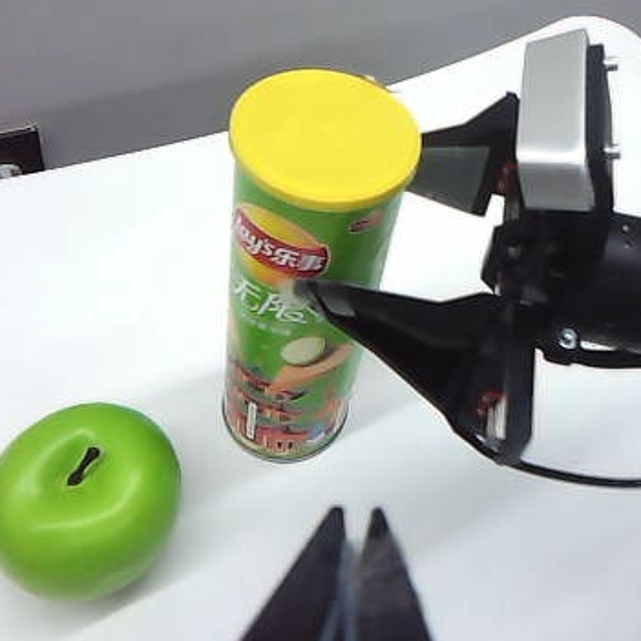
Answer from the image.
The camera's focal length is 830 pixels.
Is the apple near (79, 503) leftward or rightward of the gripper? Left
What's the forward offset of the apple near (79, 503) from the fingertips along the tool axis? 17.1 cm
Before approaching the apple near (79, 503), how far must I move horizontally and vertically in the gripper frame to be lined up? 13.5 cm left and 18.8 cm down
